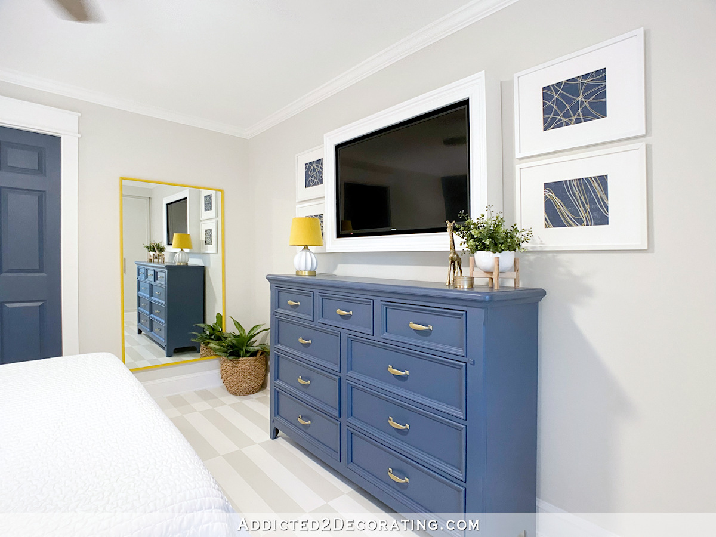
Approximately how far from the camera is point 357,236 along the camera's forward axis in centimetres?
257

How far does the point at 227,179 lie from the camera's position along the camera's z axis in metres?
3.91

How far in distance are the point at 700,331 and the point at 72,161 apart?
13.1 feet

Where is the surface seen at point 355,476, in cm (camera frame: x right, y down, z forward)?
(-1, 109, 202)

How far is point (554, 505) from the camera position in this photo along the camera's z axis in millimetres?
1771

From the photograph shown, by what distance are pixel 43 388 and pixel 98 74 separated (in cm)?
240

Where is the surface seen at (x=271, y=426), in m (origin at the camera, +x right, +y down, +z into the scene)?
(-0.61, 1.11, 2.71)

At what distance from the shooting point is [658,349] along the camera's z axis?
4.86 feet

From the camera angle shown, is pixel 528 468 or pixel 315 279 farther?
pixel 315 279

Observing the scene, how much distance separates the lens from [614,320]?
5.20 ft

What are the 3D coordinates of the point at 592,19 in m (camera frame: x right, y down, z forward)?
(0.99, -1.05, 1.62)

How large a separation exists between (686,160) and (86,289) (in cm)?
387

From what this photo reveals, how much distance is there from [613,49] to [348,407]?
2.02 metres

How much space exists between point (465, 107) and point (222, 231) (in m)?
2.75

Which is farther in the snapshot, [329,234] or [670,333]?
[329,234]

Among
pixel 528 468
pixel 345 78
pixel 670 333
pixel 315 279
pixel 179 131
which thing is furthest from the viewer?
pixel 179 131

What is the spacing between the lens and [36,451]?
97cm

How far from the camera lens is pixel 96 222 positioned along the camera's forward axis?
3178 mm

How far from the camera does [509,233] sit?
164cm

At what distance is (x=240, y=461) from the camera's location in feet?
7.85

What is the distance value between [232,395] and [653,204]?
3404mm

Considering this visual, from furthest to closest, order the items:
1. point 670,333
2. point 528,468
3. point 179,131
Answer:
point 179,131, point 528,468, point 670,333

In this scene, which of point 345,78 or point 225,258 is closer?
point 345,78
